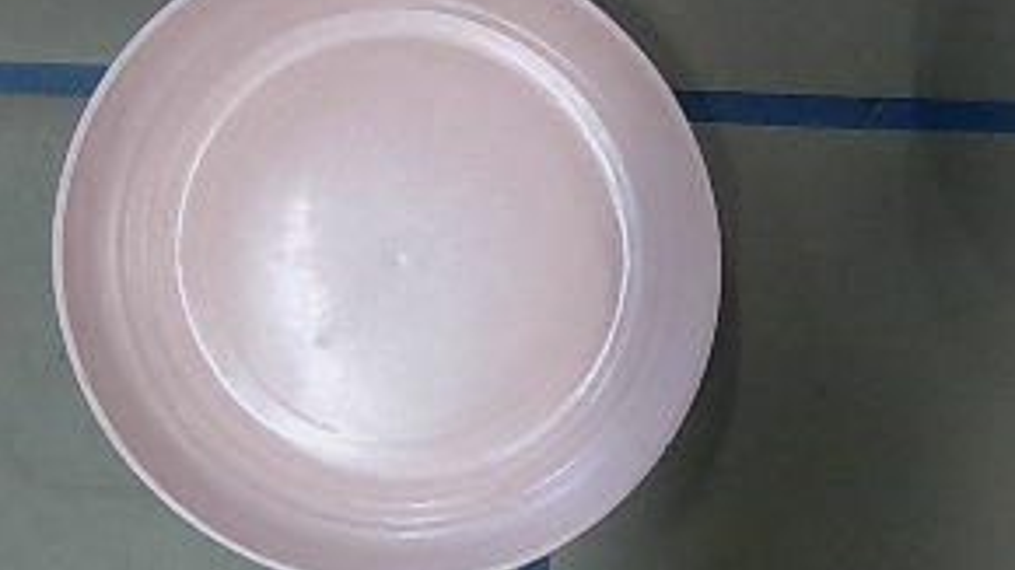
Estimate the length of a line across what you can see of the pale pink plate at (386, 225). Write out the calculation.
True size ~ 20.2 cm
Opposite edges: (57, 258), (719, 258)
Size in the image = 719 - 57 = 662 px
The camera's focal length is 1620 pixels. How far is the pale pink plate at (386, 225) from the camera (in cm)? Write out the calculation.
Depth = focal length * true size / size in the image = 1620 * 20.2 / 662 = 49.4 cm
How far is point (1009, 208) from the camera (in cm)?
51.3
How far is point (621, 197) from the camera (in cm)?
50.7
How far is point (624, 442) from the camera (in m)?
0.510
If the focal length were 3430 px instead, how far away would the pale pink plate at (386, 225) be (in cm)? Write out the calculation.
Depth = focal length * true size / size in the image = 3430 * 20.2 / 662 = 104.7 cm
